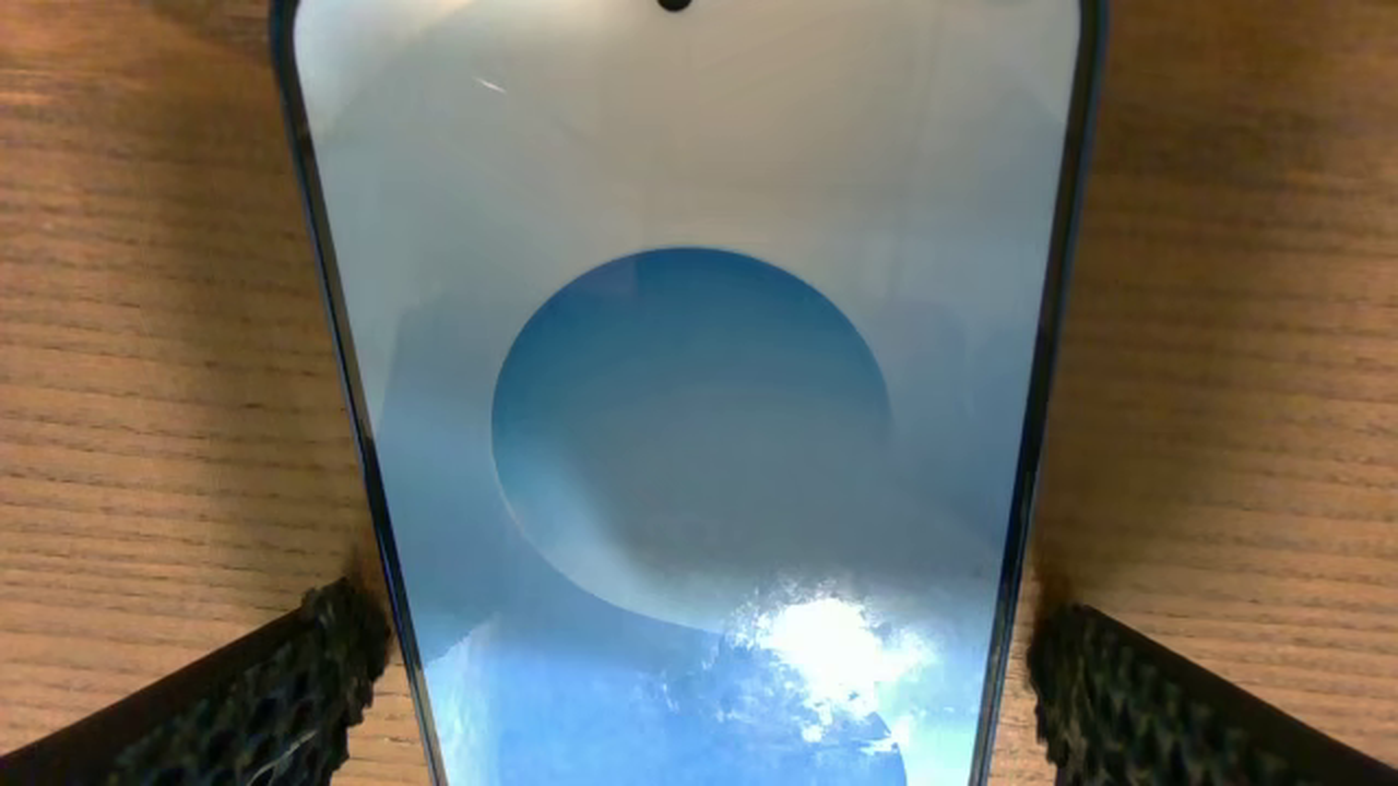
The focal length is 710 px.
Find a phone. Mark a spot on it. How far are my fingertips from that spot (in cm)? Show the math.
Where the fingertips would meet: at (697, 645), depth ≈ 9.5 cm
Phone: at (691, 217), depth ≈ 6.8 cm
Ahead = object depth − fingertip depth = 6.8 − 9.5 = -2.7 cm
Right of the fingertips ≈ 0.0 cm
Down from the fingertips ≈ -5.1 cm
Distance = √(ahead² + right² + down²) = √((-2.7)² + 0.0² + (-5.1)²) = 5.8 cm
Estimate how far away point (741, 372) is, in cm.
7.4
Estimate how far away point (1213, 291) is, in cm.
7.9
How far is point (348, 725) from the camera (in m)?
0.097
